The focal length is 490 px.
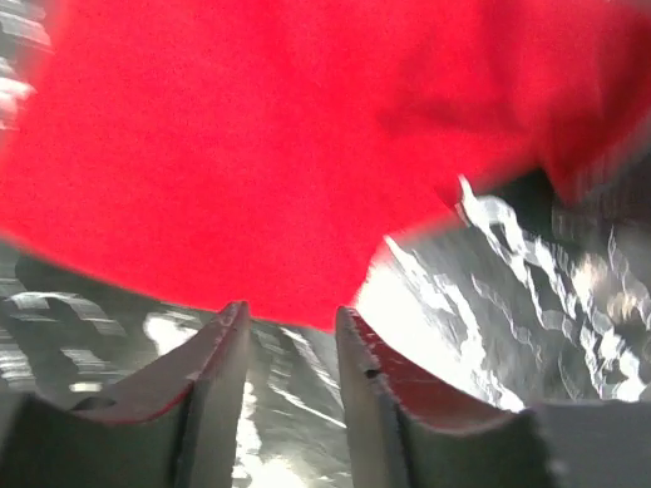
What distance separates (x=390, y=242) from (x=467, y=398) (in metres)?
0.191

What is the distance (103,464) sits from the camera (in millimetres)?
49

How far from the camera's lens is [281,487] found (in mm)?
268

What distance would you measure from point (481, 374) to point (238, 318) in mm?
185

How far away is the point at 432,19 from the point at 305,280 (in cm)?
14.7

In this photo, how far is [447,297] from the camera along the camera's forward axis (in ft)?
0.901

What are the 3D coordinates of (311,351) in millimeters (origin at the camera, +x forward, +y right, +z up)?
(270, -8, -60)

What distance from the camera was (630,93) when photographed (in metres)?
0.239

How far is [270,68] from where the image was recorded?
240 mm

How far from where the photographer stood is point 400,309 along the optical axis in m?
0.273

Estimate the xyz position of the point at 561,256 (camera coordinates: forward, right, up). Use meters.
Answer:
(0.278, 0.131, -0.007)

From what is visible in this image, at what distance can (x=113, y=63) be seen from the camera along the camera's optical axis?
0.757 feet

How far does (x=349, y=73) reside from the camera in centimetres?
24.3

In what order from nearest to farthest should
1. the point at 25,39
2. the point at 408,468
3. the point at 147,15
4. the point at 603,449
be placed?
the point at 603,449 < the point at 408,468 < the point at 147,15 < the point at 25,39

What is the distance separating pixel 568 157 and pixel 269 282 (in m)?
0.167

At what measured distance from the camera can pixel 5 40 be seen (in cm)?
26.3

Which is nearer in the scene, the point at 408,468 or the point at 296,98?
the point at 408,468

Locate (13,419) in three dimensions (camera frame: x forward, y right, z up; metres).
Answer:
(0.034, -0.023, -0.013)

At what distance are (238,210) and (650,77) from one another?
202mm

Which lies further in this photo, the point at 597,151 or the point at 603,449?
the point at 597,151

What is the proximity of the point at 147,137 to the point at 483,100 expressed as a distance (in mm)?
169

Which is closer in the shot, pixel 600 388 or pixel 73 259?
pixel 73 259

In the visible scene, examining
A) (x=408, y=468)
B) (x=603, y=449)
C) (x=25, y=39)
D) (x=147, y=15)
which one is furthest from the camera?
(x=25, y=39)
